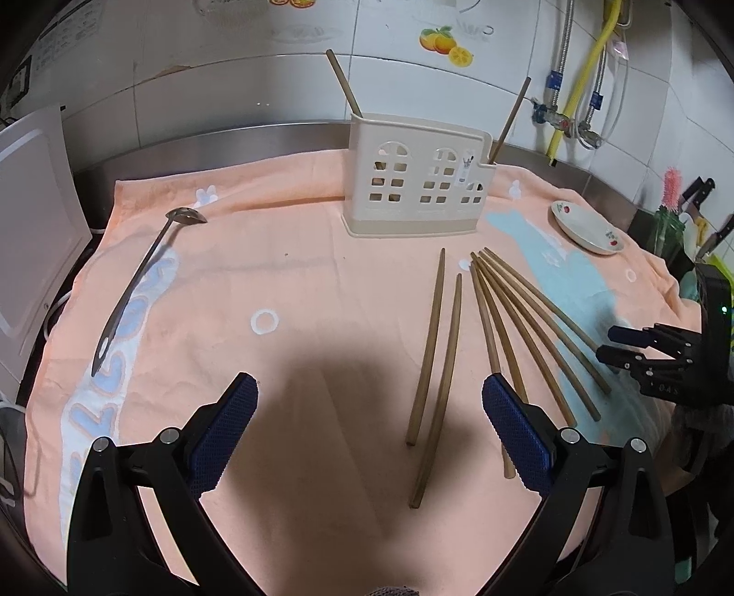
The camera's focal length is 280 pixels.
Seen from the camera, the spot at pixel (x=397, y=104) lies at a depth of 36.7 centimeters.
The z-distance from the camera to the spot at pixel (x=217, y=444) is 7.0 centimeters.
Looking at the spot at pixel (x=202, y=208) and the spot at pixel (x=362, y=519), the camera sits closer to the spot at pixel (x=362, y=519).
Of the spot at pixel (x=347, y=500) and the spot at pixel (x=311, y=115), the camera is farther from the spot at pixel (x=311, y=115).
